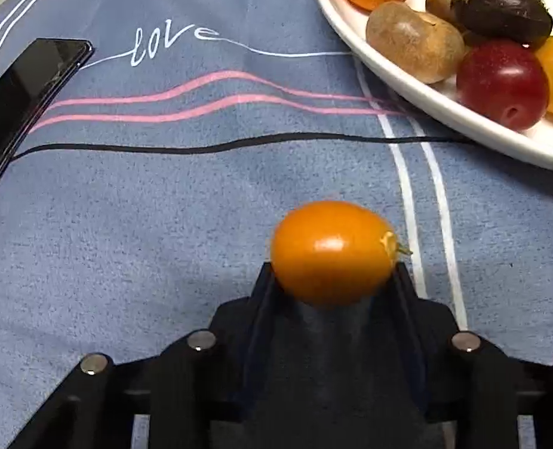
[INFO] depth at the point at (161, 338): 12.4 cm
[INFO] the point at (320, 410) depth estimate: 10.9 cm
[INFO] distance from camera to the point at (524, 353): 10.6 cm
[INFO] the point at (525, 340) camera distance: 10.8 cm
[INFO] distance from camera to the point at (272, 36): 18.9 cm
